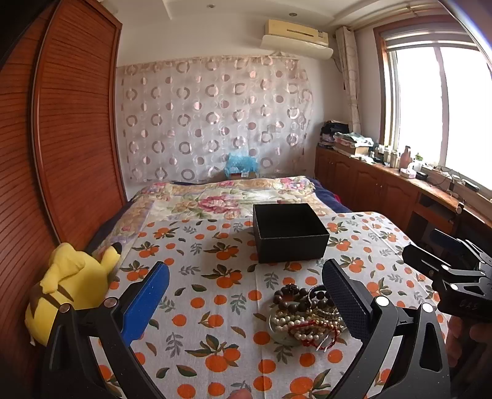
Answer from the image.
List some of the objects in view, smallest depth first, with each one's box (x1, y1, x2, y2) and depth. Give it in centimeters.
- floral bedspread: [107, 212, 439, 399]; 20.3 cm
- black open box: [253, 203, 329, 263]; 41.5 cm
- floral bedspread: [93, 176, 334, 259]; 127.3 cm
- brown wooden cabinet: [315, 148, 419, 230]; 154.6 cm
- blue plastic bag: [224, 154, 258, 179]; 214.5 cm

